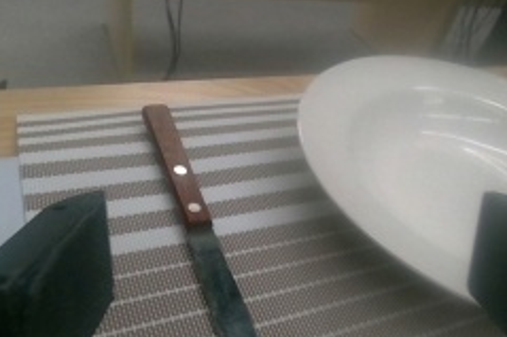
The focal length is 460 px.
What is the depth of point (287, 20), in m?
2.20
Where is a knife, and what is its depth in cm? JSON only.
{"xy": [213, 263], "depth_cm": 20.5}
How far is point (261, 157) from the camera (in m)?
0.27
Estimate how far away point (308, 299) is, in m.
0.20
